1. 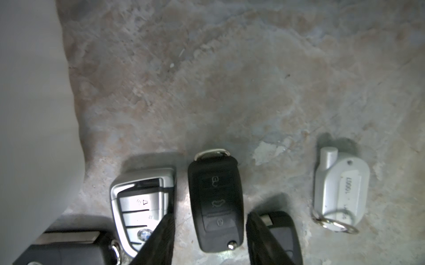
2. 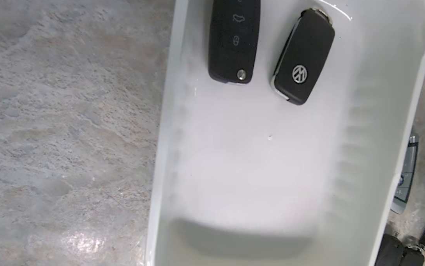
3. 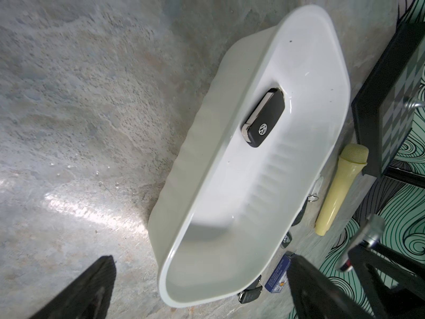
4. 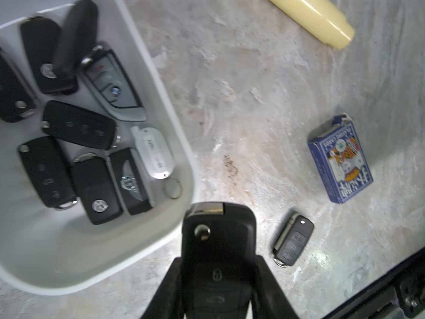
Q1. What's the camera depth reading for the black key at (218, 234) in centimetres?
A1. Around 7.3 cm

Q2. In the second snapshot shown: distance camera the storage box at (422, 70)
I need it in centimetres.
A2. Around 16.0 cm

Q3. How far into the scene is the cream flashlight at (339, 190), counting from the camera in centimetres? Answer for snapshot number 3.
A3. Around 43.7 cm

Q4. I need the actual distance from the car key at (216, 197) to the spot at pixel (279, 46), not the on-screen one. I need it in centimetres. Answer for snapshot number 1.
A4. Around 9.2 cm

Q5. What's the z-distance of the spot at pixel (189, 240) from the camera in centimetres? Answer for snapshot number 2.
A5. Around 22.0 cm

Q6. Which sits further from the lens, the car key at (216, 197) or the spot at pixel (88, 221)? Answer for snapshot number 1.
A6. The spot at pixel (88, 221)

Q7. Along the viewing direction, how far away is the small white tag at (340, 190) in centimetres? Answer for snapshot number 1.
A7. Around 9.5 cm

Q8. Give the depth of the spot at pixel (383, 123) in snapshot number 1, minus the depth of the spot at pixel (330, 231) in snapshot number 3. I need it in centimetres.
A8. -52.5 cm

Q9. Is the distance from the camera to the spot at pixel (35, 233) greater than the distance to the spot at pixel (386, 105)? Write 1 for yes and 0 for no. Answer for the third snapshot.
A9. 0

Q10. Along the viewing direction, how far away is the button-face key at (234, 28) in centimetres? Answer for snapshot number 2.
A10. Around 19.6 cm

